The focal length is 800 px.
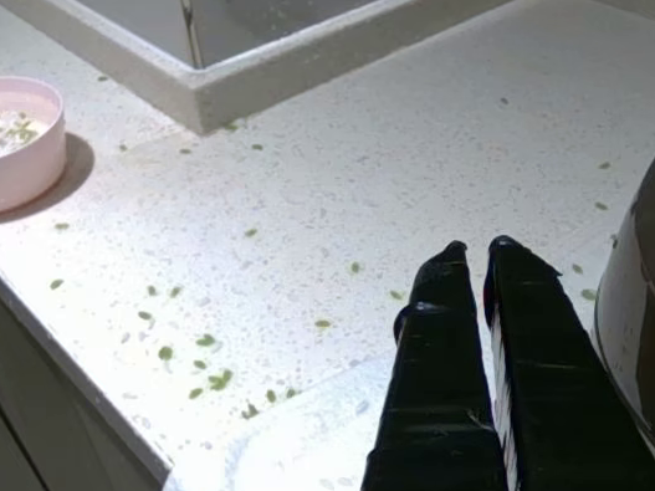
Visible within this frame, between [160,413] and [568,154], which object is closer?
[160,413]

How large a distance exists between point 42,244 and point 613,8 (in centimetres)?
54.8

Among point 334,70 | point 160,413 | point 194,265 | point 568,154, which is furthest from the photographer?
point 334,70

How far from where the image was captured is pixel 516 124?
1.977ft

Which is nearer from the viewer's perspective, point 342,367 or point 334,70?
point 342,367

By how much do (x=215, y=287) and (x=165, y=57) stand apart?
0.228m

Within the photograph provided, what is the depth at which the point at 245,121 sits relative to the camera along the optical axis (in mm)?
636

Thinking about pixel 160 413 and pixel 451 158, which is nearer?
pixel 160 413

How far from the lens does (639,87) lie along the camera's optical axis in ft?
2.075

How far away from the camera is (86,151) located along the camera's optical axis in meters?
0.620

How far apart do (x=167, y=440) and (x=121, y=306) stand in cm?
10.9

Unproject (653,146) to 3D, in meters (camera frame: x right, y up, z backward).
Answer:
(0.237, 0.072, -0.567)

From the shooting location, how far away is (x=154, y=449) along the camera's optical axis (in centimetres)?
40.0

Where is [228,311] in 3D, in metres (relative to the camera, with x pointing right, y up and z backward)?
(-0.055, -0.039, -0.470)

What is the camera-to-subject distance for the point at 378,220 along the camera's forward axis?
20.63 inches

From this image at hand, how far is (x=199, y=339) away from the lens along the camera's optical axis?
45.4 centimetres

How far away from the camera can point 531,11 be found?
754 millimetres

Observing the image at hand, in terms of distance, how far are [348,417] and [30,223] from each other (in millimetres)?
277

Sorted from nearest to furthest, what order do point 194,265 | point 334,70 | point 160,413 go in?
point 160,413, point 194,265, point 334,70

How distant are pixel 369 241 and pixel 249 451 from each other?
0.172 m

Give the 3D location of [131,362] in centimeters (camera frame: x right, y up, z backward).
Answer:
(-10.4, -6.4, -44.5)

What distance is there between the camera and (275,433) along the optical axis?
15.36 inches

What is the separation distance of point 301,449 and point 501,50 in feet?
1.466
